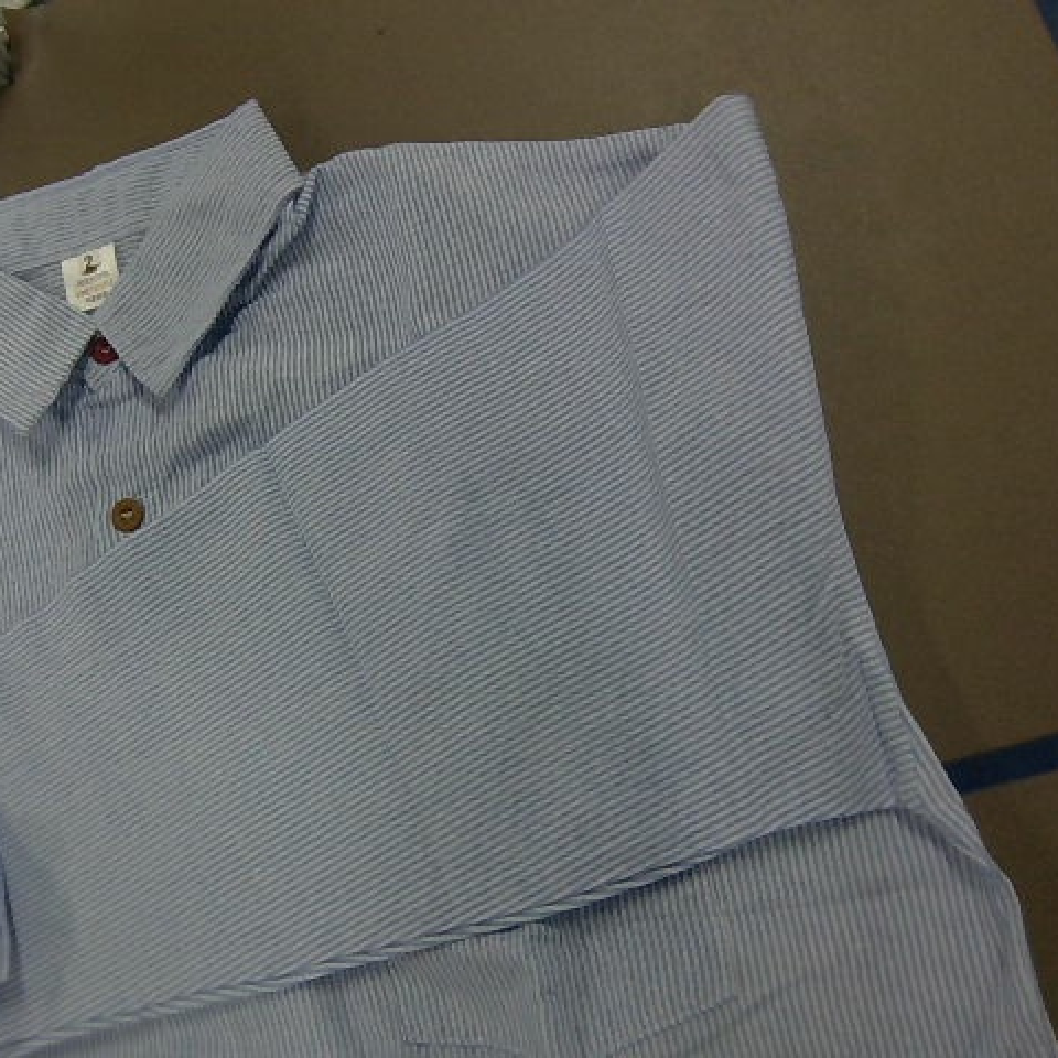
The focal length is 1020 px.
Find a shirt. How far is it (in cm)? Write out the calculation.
Location: (477, 633)
Edge pixels: (373, 151), (378, 964)
Apparent size = sqrt((378 - 373)^2 + (964 - 151)^2) = 813 px
True size: about 28.8 cm
Depth = focal length * true size / apparent size = 1020 * 28.8 / 813 = 36.1 cm
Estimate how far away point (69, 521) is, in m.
0.40
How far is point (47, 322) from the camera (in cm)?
41.6
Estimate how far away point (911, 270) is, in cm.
32.9
